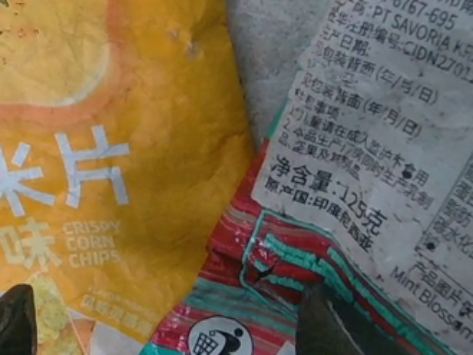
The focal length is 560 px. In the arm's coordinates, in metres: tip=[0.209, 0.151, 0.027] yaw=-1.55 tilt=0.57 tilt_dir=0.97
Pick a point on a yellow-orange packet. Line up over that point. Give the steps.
Yellow-orange packet: pixel (23, 109)
Spot straight below the gripper: (185, 299)
Offset right in the image ≈ -0.032 m
Offset up in the image ≈ 0.034 m
Image right, in the arm's axes = (cos(yaw), sin(yaw)) = (cos(-1.55), sin(-1.55)) = (0.021, -1.000)
Image up, in the arm's axes = (-sin(yaw), cos(yaw)) = (1.000, 0.021)
Move = offset right × image right + offset up × image up = -0.032 × (0.021, -1.000) + 0.034 × (1.000, 0.021) = (0.033, 0.033) m
Target = tip + move = (0.209, 0.151) + (0.033, 0.033) = (0.242, 0.184) m
Length of the move = √(0.033² + 0.033²) = 0.047 m
Lined up to begin with (within 0.02 m)? 0.047 ≥ 0.02, so no
